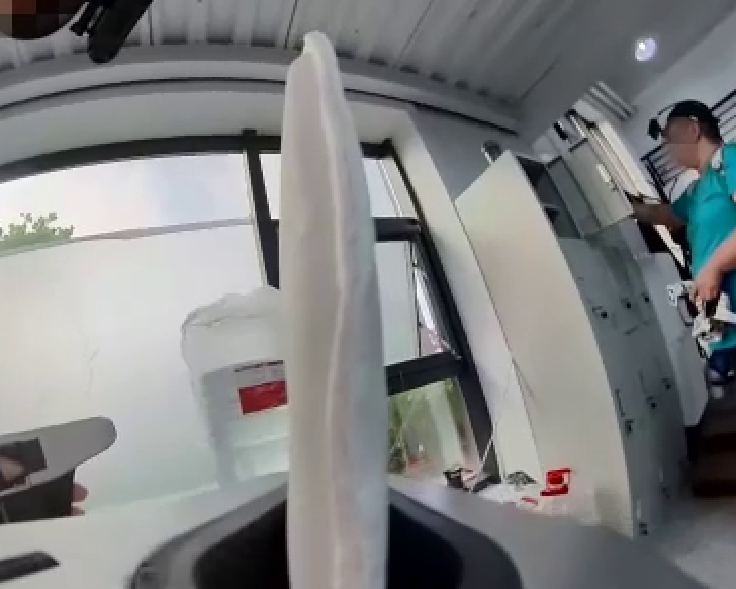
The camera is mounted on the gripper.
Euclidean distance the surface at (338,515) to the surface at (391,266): 1.481 m
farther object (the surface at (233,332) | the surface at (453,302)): the surface at (453,302)
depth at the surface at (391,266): 1.524 m
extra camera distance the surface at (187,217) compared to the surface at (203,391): 0.700 m
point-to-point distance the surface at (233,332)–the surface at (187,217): 0.932 m
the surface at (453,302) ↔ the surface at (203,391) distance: 1.224 m
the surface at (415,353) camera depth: 1.437 m
